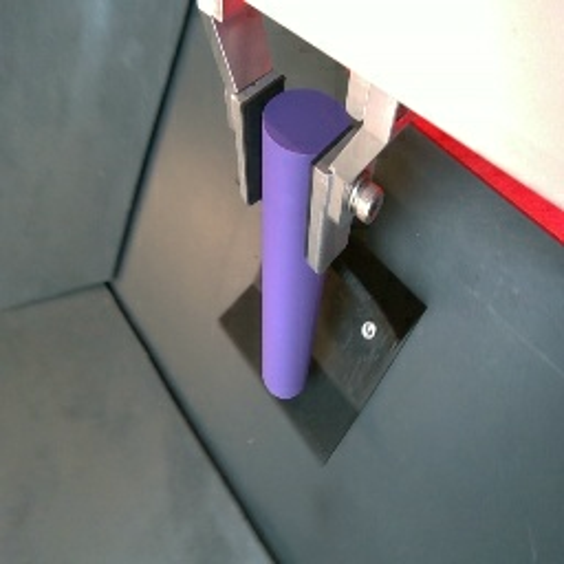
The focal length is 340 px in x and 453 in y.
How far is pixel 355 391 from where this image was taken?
25.9 centimetres

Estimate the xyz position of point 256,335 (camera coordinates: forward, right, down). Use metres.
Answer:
(0.282, -0.016, 0.033)

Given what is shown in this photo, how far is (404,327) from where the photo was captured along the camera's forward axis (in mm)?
189

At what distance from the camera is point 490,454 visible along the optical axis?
0.718ft

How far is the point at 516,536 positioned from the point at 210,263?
0.925 feet

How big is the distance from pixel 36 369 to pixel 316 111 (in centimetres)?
41.9

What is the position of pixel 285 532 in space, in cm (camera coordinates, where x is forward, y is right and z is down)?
(31.7, 0.9, 17.4)

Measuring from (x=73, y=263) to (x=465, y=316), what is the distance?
0.41 metres

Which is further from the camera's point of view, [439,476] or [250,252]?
[250,252]

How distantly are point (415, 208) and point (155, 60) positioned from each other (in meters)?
0.26

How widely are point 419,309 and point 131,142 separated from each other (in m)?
0.31

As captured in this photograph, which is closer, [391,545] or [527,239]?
[527,239]

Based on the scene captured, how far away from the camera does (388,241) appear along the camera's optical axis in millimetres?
242

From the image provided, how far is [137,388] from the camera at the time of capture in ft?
1.25

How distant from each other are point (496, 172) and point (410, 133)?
76 millimetres

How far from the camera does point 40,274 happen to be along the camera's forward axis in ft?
1.36

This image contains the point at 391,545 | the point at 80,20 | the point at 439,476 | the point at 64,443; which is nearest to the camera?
the point at 439,476

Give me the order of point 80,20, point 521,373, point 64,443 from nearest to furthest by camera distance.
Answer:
point 521,373, point 80,20, point 64,443

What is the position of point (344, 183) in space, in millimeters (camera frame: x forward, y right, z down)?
(103, 21, -22)

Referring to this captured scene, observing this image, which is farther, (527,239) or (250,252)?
(250,252)

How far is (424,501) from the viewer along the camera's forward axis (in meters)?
0.24

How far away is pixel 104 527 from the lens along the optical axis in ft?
1.09

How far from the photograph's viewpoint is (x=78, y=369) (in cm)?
39.5
